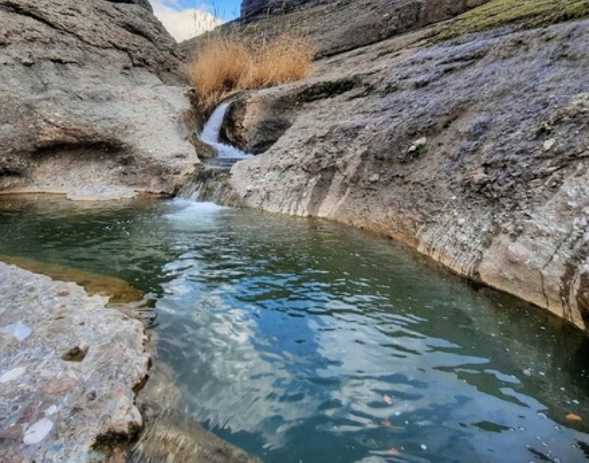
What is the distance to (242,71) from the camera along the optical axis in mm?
11560

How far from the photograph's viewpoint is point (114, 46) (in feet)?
33.1

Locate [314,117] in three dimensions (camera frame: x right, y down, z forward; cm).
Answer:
(37, -219, 814)

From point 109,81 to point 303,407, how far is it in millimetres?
9185

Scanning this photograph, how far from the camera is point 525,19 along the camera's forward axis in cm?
664

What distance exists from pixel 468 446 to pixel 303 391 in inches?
32.8

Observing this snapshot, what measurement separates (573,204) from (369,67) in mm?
6143

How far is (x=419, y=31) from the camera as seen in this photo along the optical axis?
11296 mm

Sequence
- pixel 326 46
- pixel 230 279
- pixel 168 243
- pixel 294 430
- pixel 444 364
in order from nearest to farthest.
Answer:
pixel 294 430 < pixel 444 364 < pixel 230 279 < pixel 168 243 < pixel 326 46

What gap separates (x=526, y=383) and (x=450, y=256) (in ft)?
6.17

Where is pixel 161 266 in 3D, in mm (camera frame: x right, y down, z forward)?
(-1319, 332, 4265)

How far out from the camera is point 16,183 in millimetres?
7525

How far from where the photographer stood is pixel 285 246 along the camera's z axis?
5.02 m

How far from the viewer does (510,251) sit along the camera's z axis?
3842mm

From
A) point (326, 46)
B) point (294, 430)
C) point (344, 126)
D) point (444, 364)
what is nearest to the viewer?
point (294, 430)

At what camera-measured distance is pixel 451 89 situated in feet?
20.1

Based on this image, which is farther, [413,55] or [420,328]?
[413,55]

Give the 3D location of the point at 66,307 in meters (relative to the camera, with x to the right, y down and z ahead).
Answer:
(-1.45, 0.48, 2.72)

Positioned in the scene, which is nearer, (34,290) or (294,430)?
(294,430)

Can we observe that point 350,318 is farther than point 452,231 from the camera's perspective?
No

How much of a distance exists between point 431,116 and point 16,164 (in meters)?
7.03

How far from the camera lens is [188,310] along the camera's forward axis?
334 centimetres

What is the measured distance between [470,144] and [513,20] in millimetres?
3264
